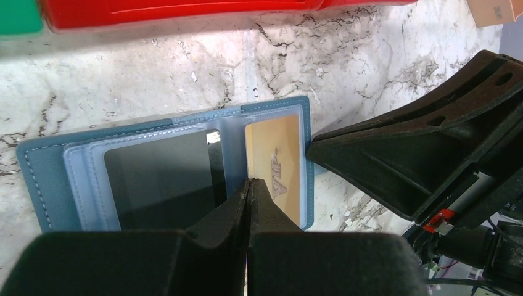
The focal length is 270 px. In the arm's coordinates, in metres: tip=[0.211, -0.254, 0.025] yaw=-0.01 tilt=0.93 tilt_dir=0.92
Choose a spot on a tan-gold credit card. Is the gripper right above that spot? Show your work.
Tan-gold credit card: pixel (273, 134)
Spot straight below the gripper: (239, 180)
Error right in the image ≈ 0.025 m
Error up in the image ≈ 0.025 m
Image right, in the arm's axes = (cos(yaw), sin(yaw)) = (cos(-0.01), sin(-0.01)) = (1.000, -0.010)
Image up, in the arm's axes = (-sin(yaw), cos(yaw)) = (0.010, 1.000)
Move = error right × image right + error up × image up = 0.025 × (1.000, -0.010) + 0.025 × (0.010, 1.000) = (0.025, 0.025) m
New position = tip + move = (0.211, -0.254) + (0.025, 0.025) = (0.236, -0.229) m
Distance to move = √(0.025² + 0.025²) = 0.035 m
Lined up (within 0.02 m)? 0.035 ≥ 0.02, so no
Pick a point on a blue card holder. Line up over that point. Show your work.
Blue card holder: pixel (41, 155)
Spot straight below the gripper: (239, 180)
Error right in the image ≈ -0.088 m
Error up in the image ≈ 0.025 m
Image right, in the arm's axes = (cos(yaw), sin(yaw)) = (cos(-0.01), sin(-0.01)) = (1.000, -0.010)
Image up, in the arm's axes = (-sin(yaw), cos(yaw)) = (0.010, 1.000)
Move = error right × image right + error up × image up = -0.088 × (1.000, -0.010) + 0.025 × (0.010, 1.000) = (-0.088, 0.026) m
New position = tip + move = (0.211, -0.254) + (-0.088, 0.026) = (0.123, -0.228) m
Distance to move = √((-0.088)² + 0.026²) = 0.092 m
Lined up to begin with (within 0.02 m)? 0.092 ≥ 0.02, so no
